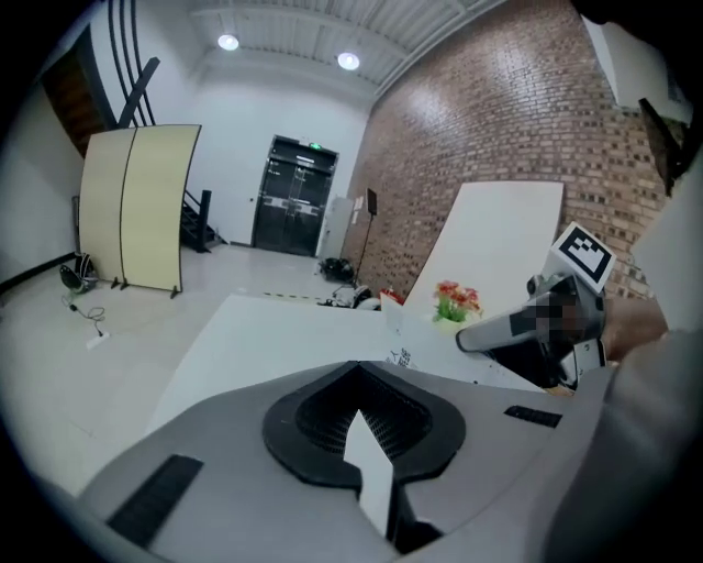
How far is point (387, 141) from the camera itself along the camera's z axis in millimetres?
2812

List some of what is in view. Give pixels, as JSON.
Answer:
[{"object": "book", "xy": [401, 352]}]

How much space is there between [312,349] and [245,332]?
0.484 feet

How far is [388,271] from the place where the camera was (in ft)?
7.71

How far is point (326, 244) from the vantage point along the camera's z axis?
13.835ft

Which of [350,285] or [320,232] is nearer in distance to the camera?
[350,285]

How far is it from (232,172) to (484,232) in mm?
5545

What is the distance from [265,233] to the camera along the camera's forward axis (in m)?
4.42

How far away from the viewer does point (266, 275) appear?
2.73 meters

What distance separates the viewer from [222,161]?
3.16 meters

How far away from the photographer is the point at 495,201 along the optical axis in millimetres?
963

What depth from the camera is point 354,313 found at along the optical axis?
0.52 m

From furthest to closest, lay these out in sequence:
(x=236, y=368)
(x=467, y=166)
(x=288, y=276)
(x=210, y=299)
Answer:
1. (x=288, y=276)
2. (x=210, y=299)
3. (x=467, y=166)
4. (x=236, y=368)

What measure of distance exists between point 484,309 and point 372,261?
2044 millimetres

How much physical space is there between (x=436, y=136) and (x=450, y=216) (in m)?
1.33

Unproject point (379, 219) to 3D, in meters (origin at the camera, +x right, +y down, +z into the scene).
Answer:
(0.417, -1.060, 2.764)

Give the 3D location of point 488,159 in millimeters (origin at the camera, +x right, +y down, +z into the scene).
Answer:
(1200, -1090, 1057)

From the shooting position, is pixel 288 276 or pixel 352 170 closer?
pixel 288 276
